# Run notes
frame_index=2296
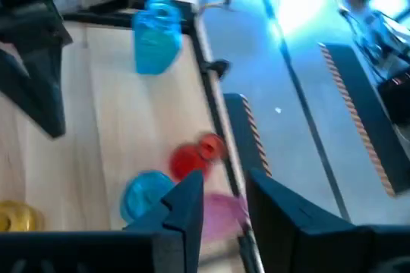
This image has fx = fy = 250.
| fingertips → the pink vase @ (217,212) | 21.7 cm. |
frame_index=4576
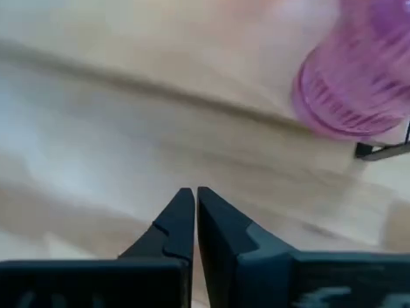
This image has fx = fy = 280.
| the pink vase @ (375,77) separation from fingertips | 9.9 cm. |
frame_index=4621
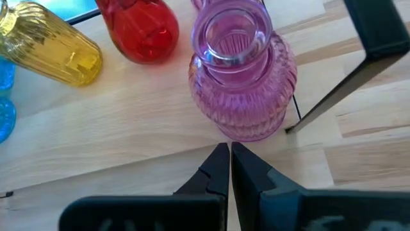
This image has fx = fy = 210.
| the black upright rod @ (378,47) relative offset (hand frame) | Right by 3.8 cm, up by 5.3 cm, back by 3.4 cm. |
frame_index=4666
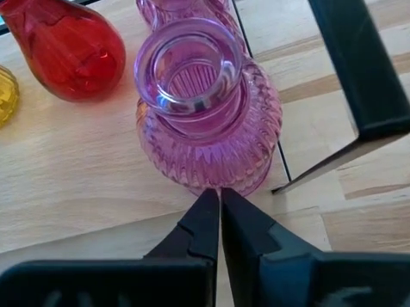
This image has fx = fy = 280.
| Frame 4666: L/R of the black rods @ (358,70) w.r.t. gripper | Right. |
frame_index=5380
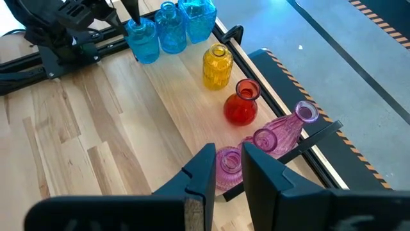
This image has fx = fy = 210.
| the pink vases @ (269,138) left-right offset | Right by 7.9 cm. |
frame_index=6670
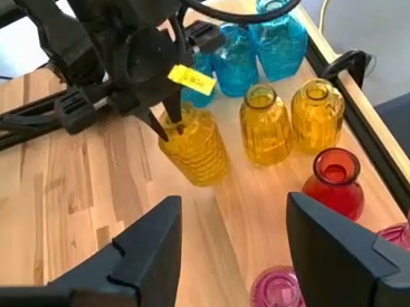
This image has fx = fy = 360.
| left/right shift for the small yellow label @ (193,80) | Left by 1.7 cm. |
